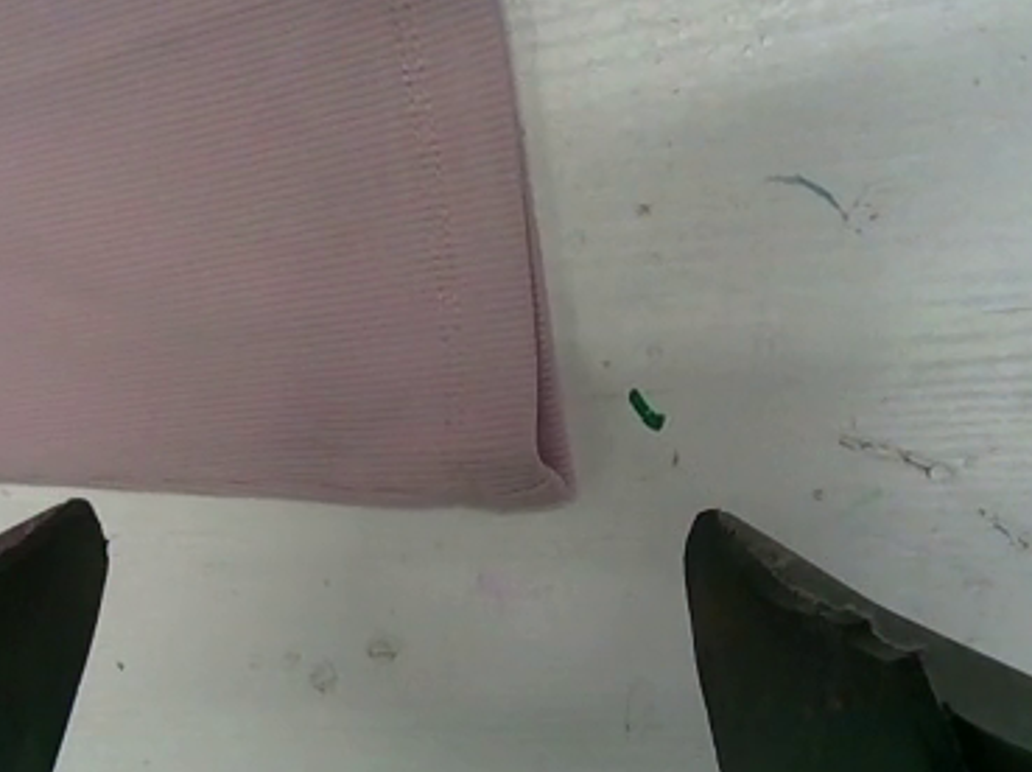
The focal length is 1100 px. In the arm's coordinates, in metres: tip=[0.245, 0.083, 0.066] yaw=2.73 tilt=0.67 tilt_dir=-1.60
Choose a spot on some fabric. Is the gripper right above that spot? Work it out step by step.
Fabric: at (29, 118)
Where the gripper would land: (489, 429)
Offset right in the image ~ -0.090 m
Offset up in the image ~ 0.054 m
Image right, in the arm's axes = (cos(yaw), sin(yaw)) = (cos(2.73), sin(2.73)) = (-0.916, 0.400)
Image up, in the arm's axes = (-sin(yaw), cos(yaw)) = (-0.400, -0.916)
Move = offset right * image right + offset up * image up = -0.090 * (-0.916, 0.400) + 0.054 * (-0.400, -0.916) = (0.061, -0.085) m
New position = tip + move = (0.245, 0.083) + (0.061, -0.085) = (0.306, -0.002) m
Distance to move = sqrt(0.061**2 + (-0.085)**2) = 0.105 m
Lined up (within 0.02 m)? 0.105 >= 0.02, so no
